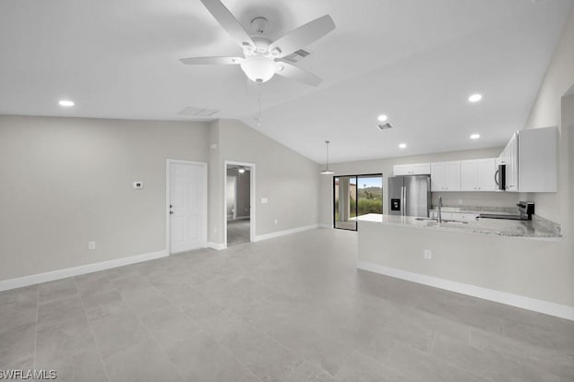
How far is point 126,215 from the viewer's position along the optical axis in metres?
4.41

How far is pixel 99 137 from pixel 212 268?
2.95 metres

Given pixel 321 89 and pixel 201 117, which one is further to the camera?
pixel 201 117

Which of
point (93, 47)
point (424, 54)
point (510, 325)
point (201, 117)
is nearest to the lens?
point (93, 47)

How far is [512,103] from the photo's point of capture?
3.88 meters

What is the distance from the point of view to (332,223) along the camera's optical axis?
8.52 meters

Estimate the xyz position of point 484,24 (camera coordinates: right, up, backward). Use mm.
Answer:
(1865, 1578, -2261)

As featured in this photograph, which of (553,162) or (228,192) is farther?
(228,192)

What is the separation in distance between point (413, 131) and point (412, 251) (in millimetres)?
2920

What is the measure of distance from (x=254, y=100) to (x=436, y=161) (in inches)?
203

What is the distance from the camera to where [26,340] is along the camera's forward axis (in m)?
2.22

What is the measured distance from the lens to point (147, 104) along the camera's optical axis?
3.65 meters

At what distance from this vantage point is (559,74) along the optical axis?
250 centimetres

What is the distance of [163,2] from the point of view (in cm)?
162

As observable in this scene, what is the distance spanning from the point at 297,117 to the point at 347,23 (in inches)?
127

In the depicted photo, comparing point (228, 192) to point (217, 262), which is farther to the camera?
point (228, 192)

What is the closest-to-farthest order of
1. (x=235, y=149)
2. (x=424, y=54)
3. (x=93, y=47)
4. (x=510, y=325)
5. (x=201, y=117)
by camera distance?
1. (x=93, y=47)
2. (x=510, y=325)
3. (x=424, y=54)
4. (x=201, y=117)
5. (x=235, y=149)

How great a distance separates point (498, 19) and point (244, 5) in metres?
2.32

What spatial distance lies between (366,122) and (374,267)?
9.66ft

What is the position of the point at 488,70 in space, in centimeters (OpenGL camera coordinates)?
(262, 157, -311)

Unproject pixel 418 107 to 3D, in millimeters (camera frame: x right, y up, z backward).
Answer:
(2339, 1487, -4266)

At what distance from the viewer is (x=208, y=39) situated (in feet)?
6.97

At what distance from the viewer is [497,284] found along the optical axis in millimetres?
2913
